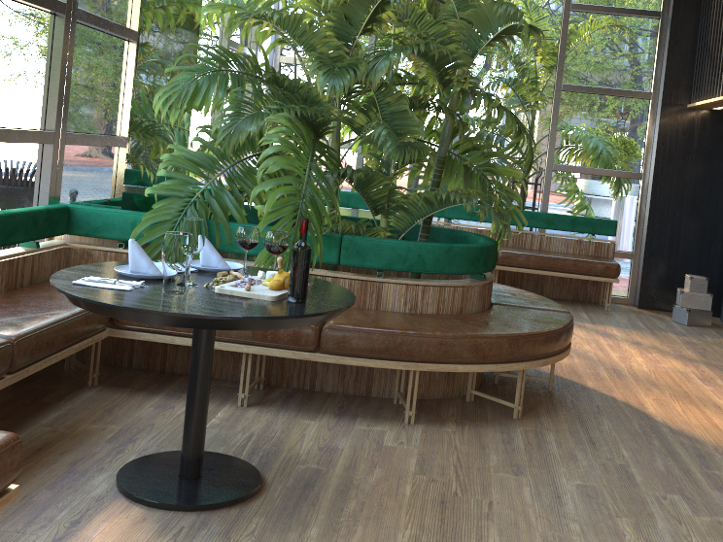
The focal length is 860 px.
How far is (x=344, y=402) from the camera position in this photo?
4548mm

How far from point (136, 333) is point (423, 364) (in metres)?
1.39

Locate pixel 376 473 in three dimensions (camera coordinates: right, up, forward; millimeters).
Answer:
(67, -821, 3631)

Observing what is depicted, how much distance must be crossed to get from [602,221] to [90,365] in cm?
558

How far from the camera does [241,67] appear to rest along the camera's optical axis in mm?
5007

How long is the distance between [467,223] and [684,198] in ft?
7.08

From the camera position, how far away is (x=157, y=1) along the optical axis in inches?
193

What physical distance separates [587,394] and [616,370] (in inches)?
30.5

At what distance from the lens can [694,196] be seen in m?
8.28

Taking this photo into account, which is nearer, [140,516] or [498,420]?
[140,516]

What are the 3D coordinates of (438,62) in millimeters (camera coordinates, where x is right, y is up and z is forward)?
(447, 1212, 4919)

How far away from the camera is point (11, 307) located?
3864 mm

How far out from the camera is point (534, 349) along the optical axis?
4.42m

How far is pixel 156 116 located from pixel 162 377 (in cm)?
140

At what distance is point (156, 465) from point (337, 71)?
217 cm

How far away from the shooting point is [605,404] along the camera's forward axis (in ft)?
16.3

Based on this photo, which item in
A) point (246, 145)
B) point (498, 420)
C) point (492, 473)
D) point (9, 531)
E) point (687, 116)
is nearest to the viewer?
point (9, 531)

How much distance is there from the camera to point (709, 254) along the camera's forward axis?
8330 mm

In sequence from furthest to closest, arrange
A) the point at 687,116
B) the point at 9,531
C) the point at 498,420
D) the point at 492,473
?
1. the point at 687,116
2. the point at 498,420
3. the point at 492,473
4. the point at 9,531

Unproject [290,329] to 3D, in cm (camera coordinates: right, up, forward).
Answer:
(-34, -27, 417)

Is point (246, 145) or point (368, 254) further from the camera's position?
point (246, 145)

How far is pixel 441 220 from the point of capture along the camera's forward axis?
8852 millimetres

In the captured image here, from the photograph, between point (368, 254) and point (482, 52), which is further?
point (482, 52)
